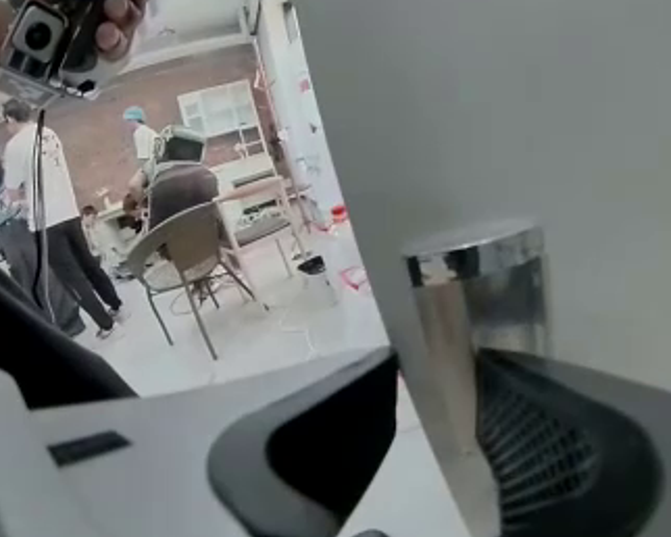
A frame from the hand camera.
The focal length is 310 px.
Input: Which has more distance from the camera: the surface at <369, 61> or the surface at <167, 242>?
Output: the surface at <167, 242>
Input: camera to the surface at <194, 69> distance pls
Answer in feet.
Output: 13.1 ft
Input: distance camera the surface at <355, 331>
Answer in feet.
Output: 4.8 ft
